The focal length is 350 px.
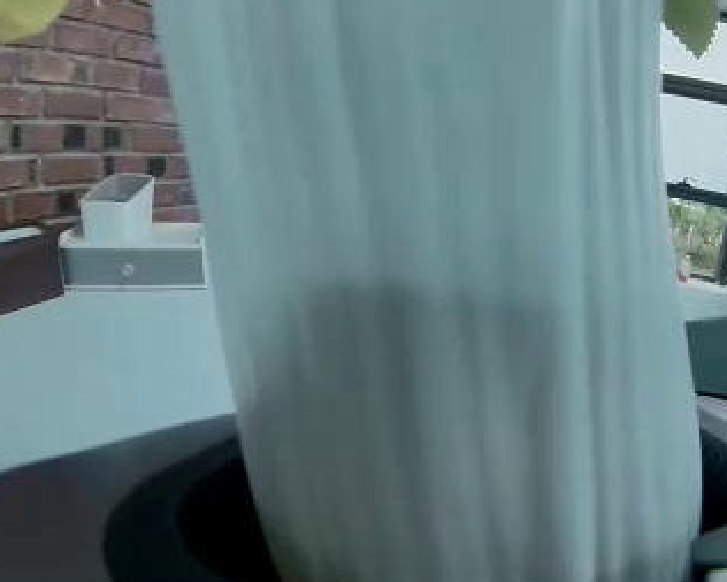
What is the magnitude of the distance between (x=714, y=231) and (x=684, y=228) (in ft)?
0.849

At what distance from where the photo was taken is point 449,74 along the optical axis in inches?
2.01

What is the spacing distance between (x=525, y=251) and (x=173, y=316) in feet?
1.786

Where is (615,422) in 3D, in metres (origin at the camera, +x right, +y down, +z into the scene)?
(0.045, 0.027, 0.053)

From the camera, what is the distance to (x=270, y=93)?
0.064 metres

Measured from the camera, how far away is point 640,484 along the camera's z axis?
2.08 inches

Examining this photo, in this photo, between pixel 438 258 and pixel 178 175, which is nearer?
pixel 438 258

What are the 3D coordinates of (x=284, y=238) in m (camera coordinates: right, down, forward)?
(-0.015, -0.010, 0.069)

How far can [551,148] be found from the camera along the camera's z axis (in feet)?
0.162

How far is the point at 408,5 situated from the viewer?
50 millimetres

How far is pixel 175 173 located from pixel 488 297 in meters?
0.907

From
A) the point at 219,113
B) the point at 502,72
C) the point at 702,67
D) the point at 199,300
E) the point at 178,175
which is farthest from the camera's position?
the point at 702,67

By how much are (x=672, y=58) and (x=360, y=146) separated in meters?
3.137

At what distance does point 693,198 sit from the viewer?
1747 millimetres

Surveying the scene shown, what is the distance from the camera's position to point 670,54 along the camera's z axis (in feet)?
4.988

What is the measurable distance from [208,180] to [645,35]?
0.325 ft

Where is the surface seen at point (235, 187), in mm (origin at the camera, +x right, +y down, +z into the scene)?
(-27, -21, 73)

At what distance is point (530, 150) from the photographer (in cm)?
5.0

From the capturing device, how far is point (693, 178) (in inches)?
66.80

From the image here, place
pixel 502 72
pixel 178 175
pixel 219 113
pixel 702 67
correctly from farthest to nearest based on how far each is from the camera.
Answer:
pixel 702 67 > pixel 178 175 > pixel 219 113 > pixel 502 72

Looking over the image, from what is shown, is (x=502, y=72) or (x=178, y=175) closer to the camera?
(x=502, y=72)

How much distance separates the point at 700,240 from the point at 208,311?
304.4 centimetres

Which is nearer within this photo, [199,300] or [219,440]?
[219,440]
